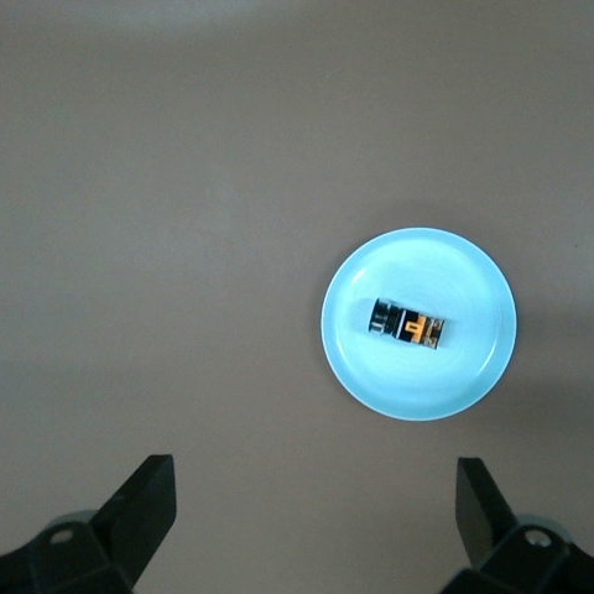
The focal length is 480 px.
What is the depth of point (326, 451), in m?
0.494
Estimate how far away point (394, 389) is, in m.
0.480
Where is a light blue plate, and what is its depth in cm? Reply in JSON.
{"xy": [431, 271], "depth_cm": 47.1}
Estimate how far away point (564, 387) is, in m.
0.472
